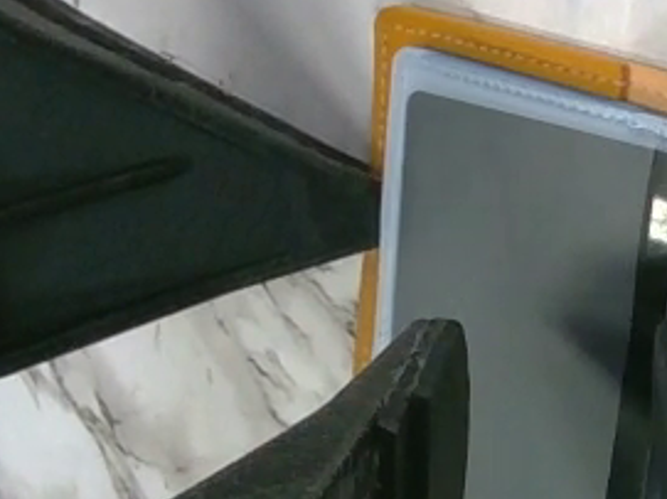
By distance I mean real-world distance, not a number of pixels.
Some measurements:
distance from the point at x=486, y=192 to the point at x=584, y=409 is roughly 4cm
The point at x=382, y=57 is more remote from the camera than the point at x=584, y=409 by 4cm.
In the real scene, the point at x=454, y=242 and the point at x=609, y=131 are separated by 4cm, point to point.
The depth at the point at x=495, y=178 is 16cm.
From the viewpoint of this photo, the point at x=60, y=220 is 19cm away.
